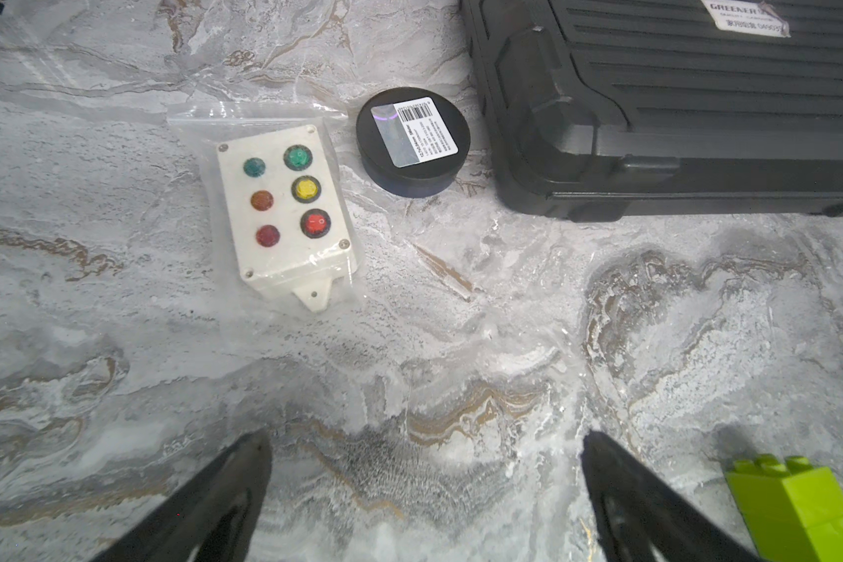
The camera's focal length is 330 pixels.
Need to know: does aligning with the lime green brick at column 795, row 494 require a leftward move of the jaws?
no
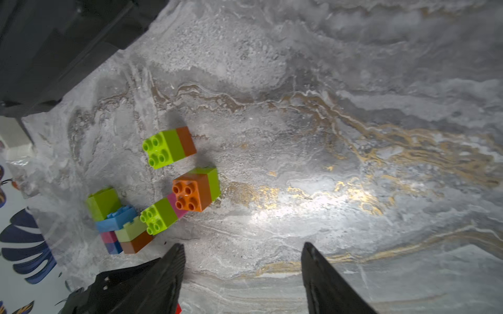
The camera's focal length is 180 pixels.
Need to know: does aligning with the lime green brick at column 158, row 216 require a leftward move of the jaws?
yes
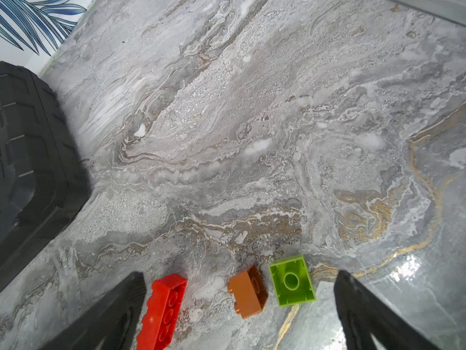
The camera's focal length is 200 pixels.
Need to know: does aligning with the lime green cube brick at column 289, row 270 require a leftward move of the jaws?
no
